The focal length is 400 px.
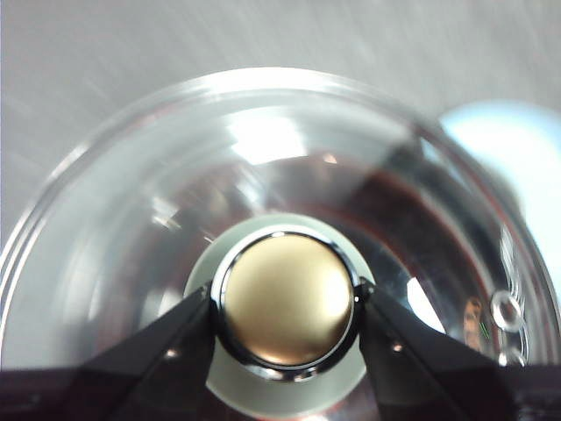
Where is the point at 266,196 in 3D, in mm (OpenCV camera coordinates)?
(-9, -6, 179)

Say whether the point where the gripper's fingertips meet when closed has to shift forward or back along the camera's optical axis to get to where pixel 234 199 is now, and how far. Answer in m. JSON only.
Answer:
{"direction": "forward", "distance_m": 0.047}

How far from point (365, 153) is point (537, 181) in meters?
0.288

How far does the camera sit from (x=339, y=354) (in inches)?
4.16

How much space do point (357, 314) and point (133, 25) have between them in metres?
0.469

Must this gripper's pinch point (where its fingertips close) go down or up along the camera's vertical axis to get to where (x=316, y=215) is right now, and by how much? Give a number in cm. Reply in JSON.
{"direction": "up", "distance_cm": 2.5}

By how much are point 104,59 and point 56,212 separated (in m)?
0.340

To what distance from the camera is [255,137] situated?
18.4cm

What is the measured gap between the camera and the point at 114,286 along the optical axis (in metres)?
0.178

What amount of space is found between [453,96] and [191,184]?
0.345m

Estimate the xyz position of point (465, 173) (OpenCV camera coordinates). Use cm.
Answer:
(7.5, -1.6, 16.9)

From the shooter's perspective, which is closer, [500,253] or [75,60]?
[500,253]

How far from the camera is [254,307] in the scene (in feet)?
0.354

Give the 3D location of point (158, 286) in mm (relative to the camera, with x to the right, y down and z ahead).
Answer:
(-57, 34, 178)

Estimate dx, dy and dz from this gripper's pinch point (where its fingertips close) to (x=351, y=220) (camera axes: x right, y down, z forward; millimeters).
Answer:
(29, -23, 46)

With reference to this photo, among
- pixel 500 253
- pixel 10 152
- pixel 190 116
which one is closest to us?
pixel 500 253

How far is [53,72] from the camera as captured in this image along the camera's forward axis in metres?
0.438

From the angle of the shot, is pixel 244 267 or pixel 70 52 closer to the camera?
pixel 244 267

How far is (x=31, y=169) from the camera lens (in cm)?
39.3

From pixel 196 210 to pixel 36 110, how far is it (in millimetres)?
342

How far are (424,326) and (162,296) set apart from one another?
121mm

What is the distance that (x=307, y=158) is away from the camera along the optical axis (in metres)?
0.182

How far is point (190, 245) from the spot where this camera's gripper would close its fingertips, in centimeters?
6.4

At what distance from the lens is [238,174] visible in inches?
7.15

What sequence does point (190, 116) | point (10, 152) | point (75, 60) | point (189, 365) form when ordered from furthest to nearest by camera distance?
point (75, 60), point (10, 152), point (190, 116), point (189, 365)

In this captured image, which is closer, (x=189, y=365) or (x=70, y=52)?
(x=189, y=365)

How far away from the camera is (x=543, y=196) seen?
14.83 inches
